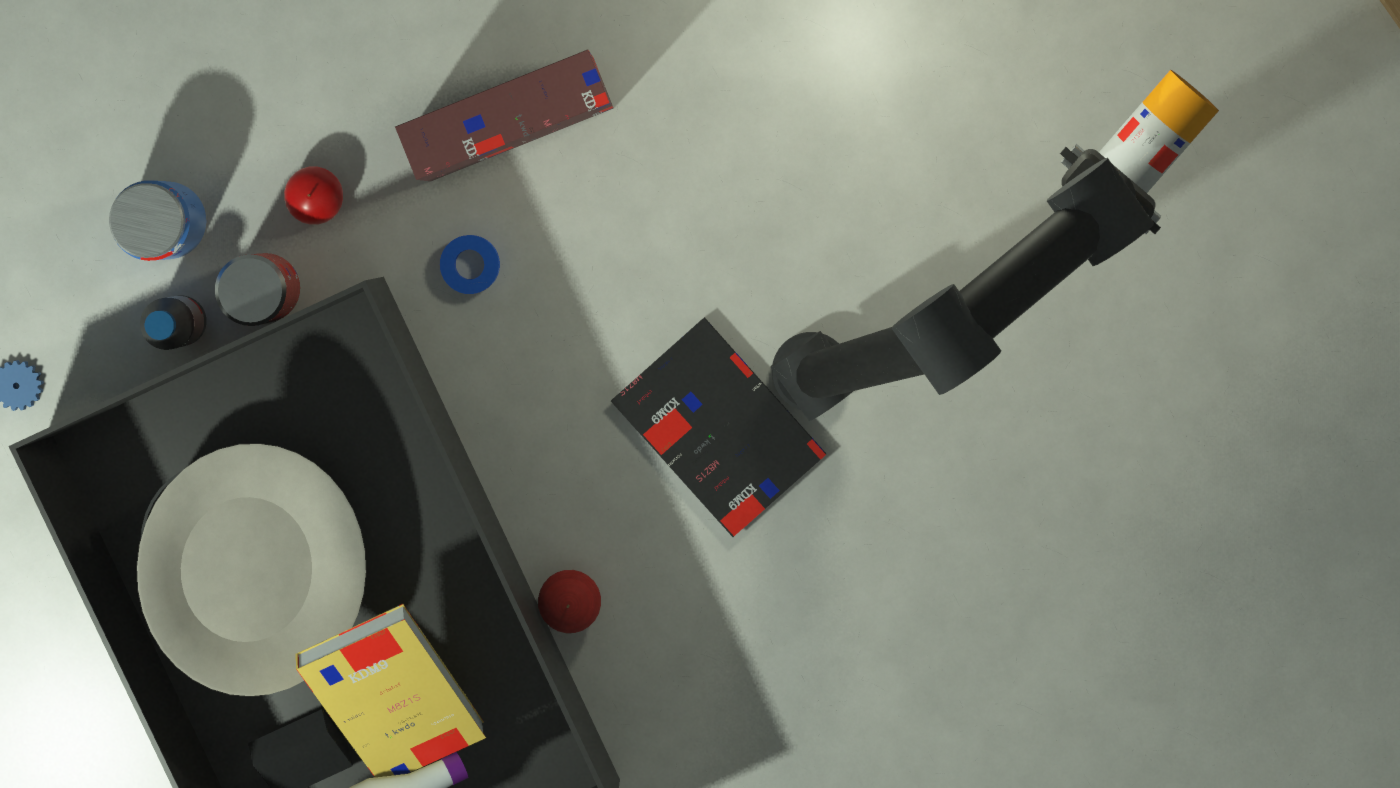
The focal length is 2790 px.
<question>I'd like the distance from the camera to the plate at (249, 567).</question>
<answer>2.87 m.</answer>
<question>i need the depth for pixel (649, 531)</question>
<answer>3.01 m.</answer>
<question>So how far away from us is the gear at (24, 382) in this picture?</question>
<answer>2.99 m.</answer>
<question>What distance is the box at (301, 753) from the camera at?</question>
<answer>2.96 m.</answer>
<question>what is distance of the book at (390, 694) to the camera</question>
<answer>2.84 m.</answer>
